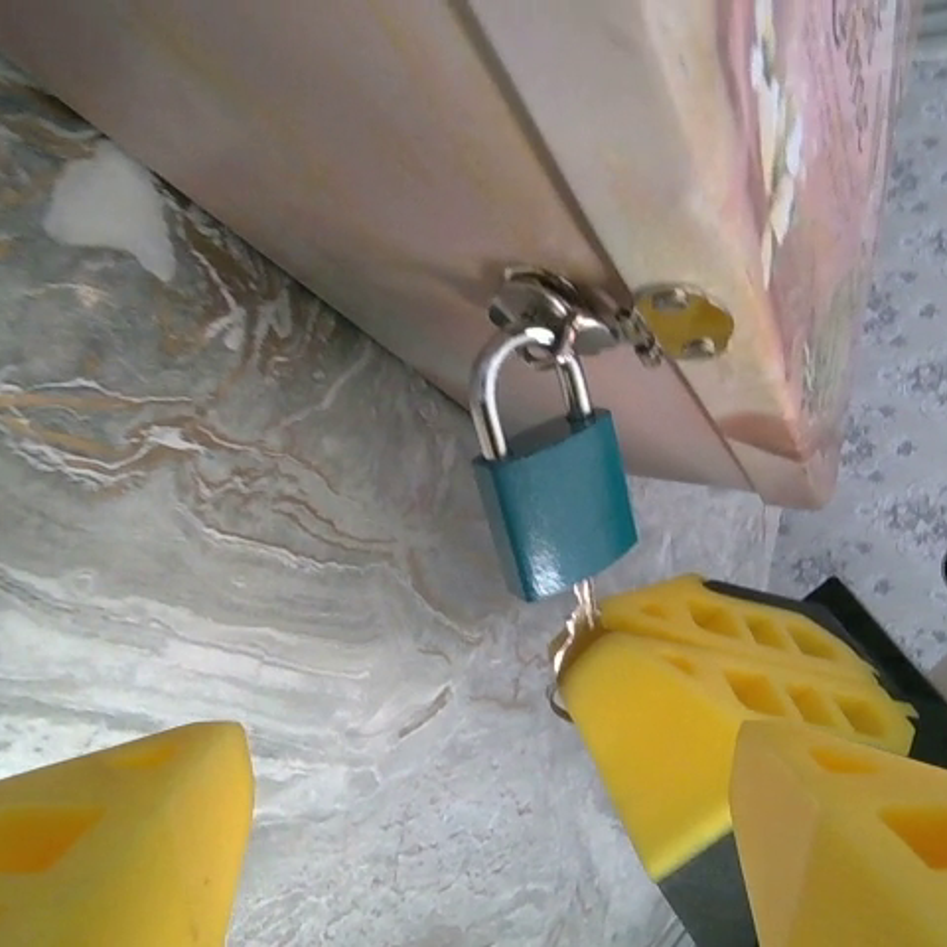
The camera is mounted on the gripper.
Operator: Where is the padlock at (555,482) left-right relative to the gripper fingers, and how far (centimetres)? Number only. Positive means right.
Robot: 1.0
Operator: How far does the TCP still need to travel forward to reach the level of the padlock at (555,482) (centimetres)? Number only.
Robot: 3.9
